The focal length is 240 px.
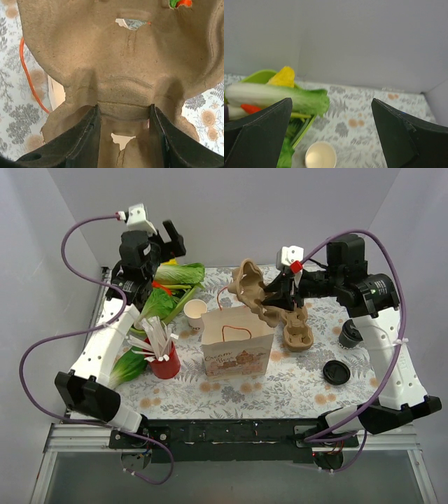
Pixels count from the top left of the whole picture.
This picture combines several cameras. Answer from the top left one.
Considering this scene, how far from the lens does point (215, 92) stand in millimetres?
629

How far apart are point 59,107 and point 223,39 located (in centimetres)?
10.0

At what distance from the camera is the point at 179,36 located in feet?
0.448

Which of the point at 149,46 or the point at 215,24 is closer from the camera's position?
the point at 215,24

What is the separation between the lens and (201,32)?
0.114 m

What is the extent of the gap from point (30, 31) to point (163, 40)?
74 mm

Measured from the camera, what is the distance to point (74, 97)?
143mm

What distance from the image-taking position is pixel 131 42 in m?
0.144

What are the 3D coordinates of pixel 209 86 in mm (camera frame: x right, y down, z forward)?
(50, 1, 122)

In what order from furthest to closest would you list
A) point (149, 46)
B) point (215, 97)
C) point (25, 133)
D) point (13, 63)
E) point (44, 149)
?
point (215, 97) → point (13, 63) → point (25, 133) → point (149, 46) → point (44, 149)

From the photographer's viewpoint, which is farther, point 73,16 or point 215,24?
point 73,16

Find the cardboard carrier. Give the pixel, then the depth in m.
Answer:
(134, 23), 0.157 m

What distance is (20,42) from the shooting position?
0.569 meters

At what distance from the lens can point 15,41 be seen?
0.570m

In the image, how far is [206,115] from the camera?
1.980 feet

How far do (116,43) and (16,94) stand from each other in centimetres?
44.2

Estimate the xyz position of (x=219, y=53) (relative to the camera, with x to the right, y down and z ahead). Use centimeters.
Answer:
(5.0, -1.4, 10.9)

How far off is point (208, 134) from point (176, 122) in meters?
0.502
